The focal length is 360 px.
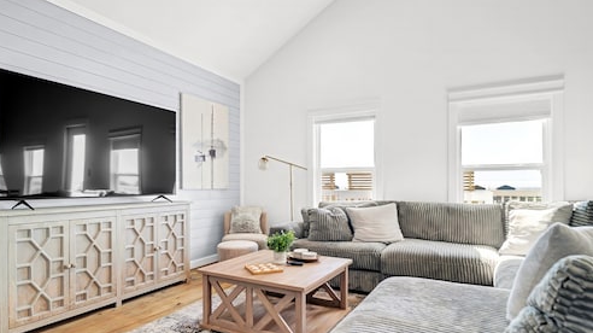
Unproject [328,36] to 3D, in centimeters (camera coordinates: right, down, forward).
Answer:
(40, -166, 474)

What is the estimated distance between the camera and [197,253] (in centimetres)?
437

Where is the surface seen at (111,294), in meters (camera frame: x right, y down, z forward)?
(-1.57, 1.09, 2.91)

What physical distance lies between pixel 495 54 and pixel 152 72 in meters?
3.65

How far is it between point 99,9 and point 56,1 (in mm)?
366

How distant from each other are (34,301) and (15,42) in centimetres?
192

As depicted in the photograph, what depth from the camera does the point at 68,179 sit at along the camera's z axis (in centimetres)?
280

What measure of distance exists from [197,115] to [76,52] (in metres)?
1.53

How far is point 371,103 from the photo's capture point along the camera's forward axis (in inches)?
175

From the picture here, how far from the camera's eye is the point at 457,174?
4.07m

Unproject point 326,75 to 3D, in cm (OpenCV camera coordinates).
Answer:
(37, -117, 474)

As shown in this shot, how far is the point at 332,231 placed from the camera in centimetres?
362

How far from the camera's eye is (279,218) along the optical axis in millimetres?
4892

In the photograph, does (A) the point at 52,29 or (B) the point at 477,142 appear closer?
(A) the point at 52,29

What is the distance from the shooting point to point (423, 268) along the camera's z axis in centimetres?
308

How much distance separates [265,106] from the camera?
16.8 feet

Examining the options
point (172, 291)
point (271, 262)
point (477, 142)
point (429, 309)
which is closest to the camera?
point (429, 309)

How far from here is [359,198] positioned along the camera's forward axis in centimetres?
458

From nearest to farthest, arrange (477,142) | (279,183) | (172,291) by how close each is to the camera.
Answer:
1. (172,291)
2. (477,142)
3. (279,183)

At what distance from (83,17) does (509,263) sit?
405 cm

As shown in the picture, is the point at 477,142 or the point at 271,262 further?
the point at 477,142

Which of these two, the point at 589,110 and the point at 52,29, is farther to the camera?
the point at 589,110

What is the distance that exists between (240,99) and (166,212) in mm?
2304
